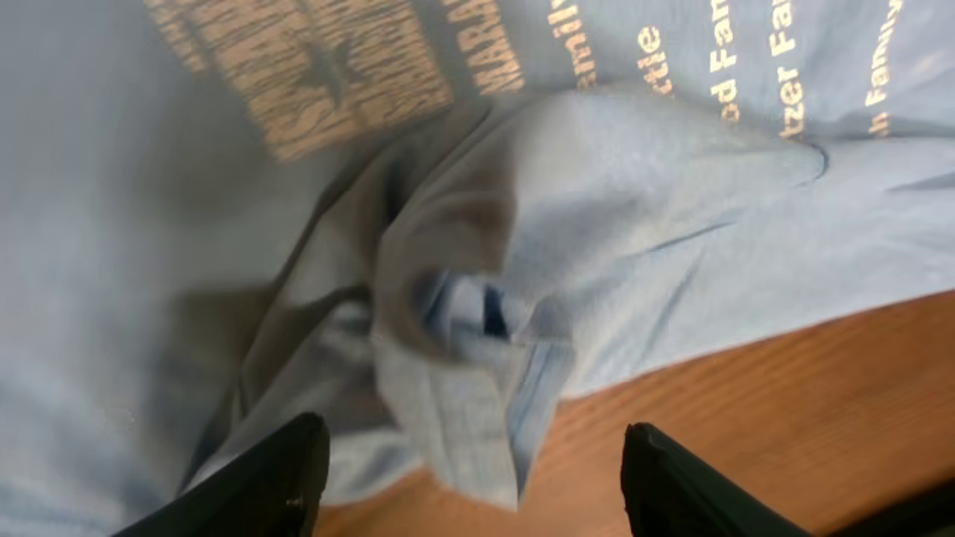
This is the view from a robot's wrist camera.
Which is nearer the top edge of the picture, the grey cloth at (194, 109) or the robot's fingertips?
the grey cloth at (194, 109)
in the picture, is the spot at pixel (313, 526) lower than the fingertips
yes
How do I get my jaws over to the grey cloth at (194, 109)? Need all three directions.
left: 0.071 m, up: 0.055 m and forward: 0.056 m
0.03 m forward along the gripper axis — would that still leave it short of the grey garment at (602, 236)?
yes
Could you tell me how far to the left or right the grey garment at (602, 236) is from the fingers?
right: 0.039 m
